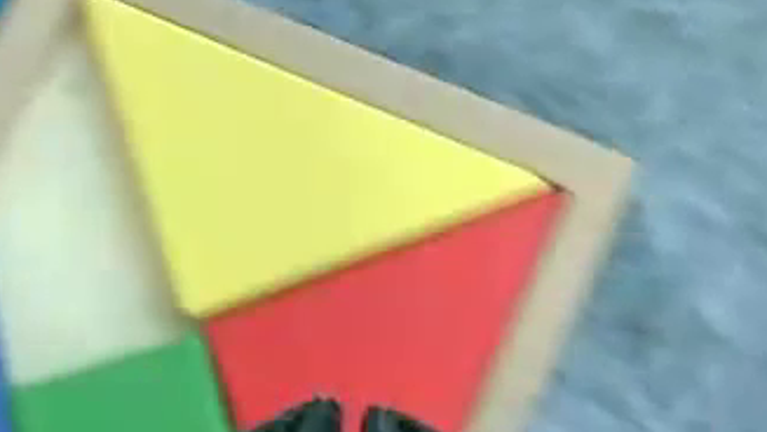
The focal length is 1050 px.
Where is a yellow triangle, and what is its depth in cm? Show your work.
Pixel: (280, 179)
Endpoints: (227, 305), (318, 87)
Span in pixels = √((318 − 227)² + (305 − 87)²) = 236 px
Real span ≈ 4.3 cm
Distance from the camera = focal length × real span ÷ span in pixels = 1050 × 4.3 ÷ 236 = 19.1 cm
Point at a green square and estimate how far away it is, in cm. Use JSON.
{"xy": [109, 430], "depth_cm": 18.0}
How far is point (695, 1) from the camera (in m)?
0.208
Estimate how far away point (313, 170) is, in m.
0.190
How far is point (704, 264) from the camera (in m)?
0.196
